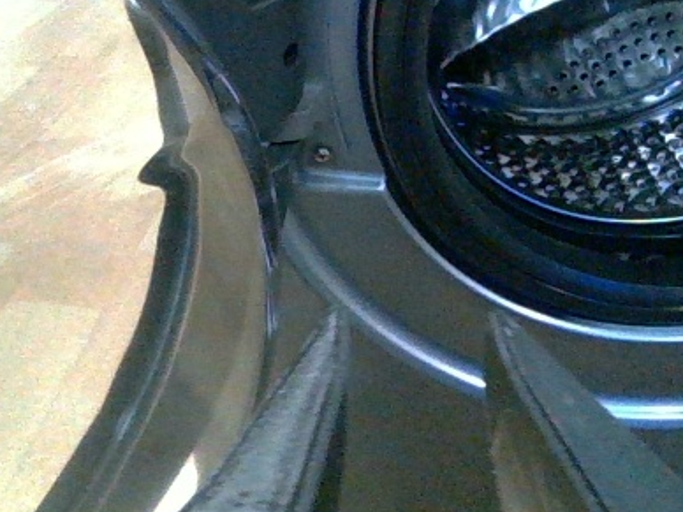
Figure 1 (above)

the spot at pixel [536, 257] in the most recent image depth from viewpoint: 0.437 m.
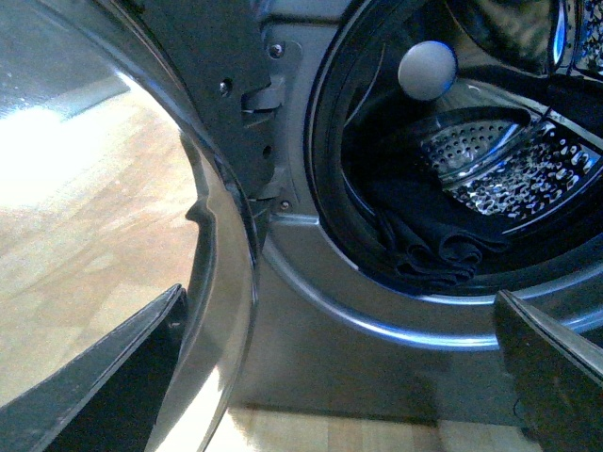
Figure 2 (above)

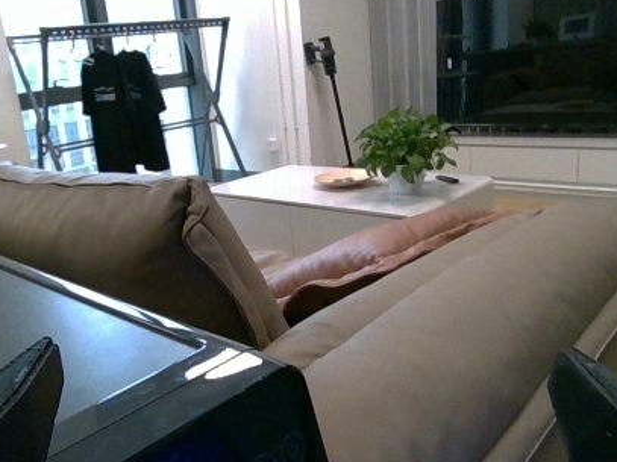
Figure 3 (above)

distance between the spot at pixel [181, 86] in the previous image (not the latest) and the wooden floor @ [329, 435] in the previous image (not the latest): 0.554 m.
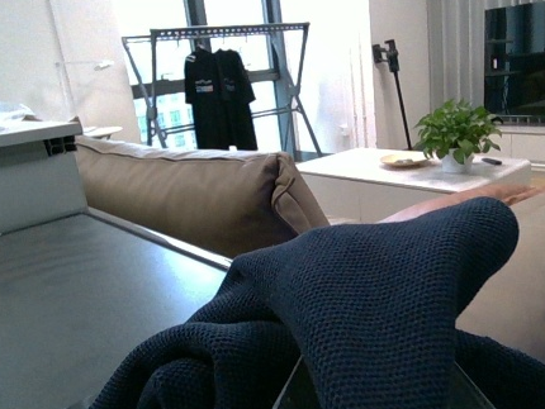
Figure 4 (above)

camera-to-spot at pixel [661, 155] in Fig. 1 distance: 0.711 m.
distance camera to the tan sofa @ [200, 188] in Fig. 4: 0.789 m.
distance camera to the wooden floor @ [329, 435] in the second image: 0.577 m.
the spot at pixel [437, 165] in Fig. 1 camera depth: 0.395 m.
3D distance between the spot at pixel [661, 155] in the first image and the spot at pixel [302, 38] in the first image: 0.521 m.
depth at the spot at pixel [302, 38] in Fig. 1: 0.321 m.
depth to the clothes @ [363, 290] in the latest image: 0.074 m.
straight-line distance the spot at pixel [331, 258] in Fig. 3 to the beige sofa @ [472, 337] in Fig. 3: 0.524 m.
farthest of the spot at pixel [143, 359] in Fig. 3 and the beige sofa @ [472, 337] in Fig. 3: The beige sofa @ [472, 337] in Fig. 3.
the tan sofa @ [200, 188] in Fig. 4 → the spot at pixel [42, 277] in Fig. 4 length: 0.333 m.
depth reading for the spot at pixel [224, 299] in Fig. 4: 0.102 m.
